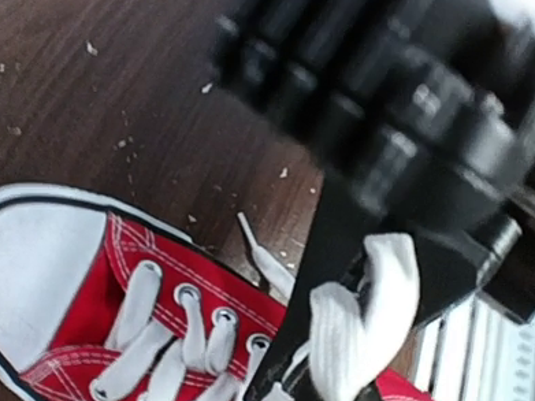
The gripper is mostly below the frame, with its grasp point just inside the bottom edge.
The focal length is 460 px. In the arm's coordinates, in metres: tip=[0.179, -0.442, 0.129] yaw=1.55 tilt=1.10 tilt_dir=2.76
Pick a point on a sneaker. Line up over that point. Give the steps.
Sneaker: pixel (122, 333)
Going straight down, the gripper lands at: (222, 389)
Gap right in the picture: about -0.036 m
Gap up in the picture: about 0.014 m
Picture right, in the arm's axes = (cos(yaw), sin(yaw)) = (cos(1.55), sin(1.55)) = (0.021, 1.000)
Picture up, in the arm's axes = (-sin(yaw), cos(yaw)) = (-1.000, 0.021)
Move = gap right * picture right + gap up * picture up = -0.036 * (0.021, 1.000) + 0.014 * (-1.000, 0.021) = (-0.015, -0.036) m
Target = tip + move = (0.179, -0.442) + (-0.015, -0.036) = (0.164, -0.478) m
Distance to move = sqrt((-0.015)^2 + (-0.036)^2) = 0.039 m
Lined up already (within 0.02 m)? 0.039 >= 0.02, so no
